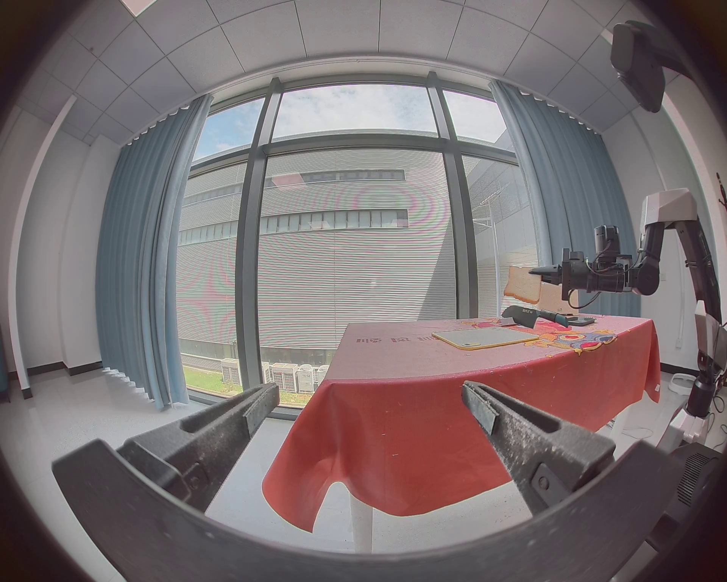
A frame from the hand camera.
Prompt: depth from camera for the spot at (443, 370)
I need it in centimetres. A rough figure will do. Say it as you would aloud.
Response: Twenty-seven centimetres

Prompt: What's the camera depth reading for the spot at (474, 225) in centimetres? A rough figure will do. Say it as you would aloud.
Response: One hundred twenty centimetres

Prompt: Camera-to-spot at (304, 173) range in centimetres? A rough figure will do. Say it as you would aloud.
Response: One hundred twenty-one centimetres

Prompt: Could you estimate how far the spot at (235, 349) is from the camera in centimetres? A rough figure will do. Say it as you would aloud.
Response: One hundred seventeen centimetres

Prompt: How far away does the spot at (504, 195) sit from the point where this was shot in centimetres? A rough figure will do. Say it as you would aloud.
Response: One hundred nineteen centimetres

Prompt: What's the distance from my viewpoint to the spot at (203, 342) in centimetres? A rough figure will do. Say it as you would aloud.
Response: One hundred seventeen centimetres

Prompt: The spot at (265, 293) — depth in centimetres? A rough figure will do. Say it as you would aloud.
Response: One hundred twenty-one centimetres

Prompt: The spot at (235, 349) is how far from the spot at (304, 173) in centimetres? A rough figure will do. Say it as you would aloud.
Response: One hundred twenty-eight centimetres

